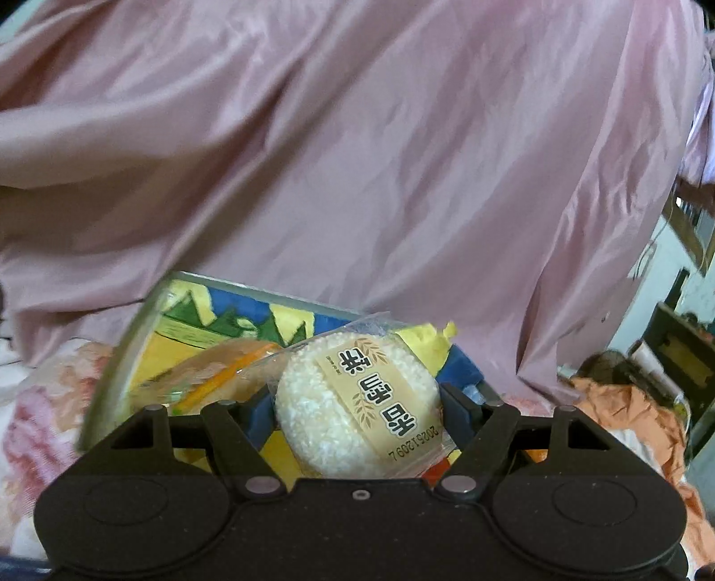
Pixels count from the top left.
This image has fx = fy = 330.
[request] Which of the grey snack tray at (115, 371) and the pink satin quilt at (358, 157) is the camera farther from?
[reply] pink satin quilt
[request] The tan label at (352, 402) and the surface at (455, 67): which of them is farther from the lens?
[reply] surface at (455, 67)
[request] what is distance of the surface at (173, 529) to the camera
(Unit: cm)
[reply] 3.9
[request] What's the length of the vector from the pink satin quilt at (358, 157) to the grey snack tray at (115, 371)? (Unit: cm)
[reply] 34.3
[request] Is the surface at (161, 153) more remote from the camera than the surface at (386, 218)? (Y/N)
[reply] N
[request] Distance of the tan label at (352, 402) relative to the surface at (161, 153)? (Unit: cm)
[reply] 20.2
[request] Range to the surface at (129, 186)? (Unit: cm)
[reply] 19.2
